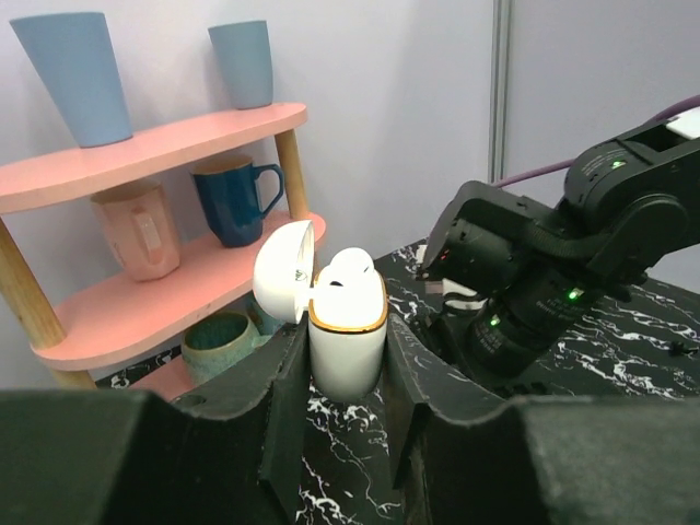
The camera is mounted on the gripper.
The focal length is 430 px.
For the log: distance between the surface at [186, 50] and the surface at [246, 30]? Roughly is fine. The surface at [246, 30] lies at a distance from the surface at [186, 50] of about 0.10 m.
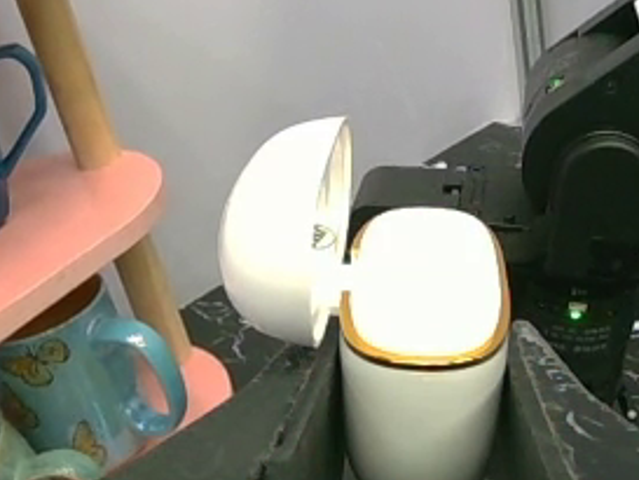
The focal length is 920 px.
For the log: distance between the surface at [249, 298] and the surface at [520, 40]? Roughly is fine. The surface at [520, 40] lies at a distance from the surface at [249, 298] of about 0.97 m.
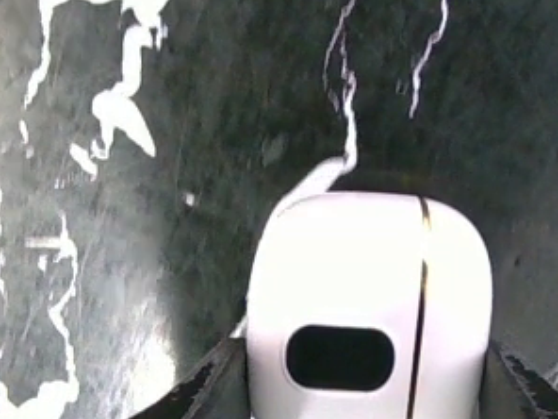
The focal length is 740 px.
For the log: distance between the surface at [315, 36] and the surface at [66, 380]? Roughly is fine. The surface at [66, 380] lies at a distance from the surface at [315, 36] of about 0.09 m.
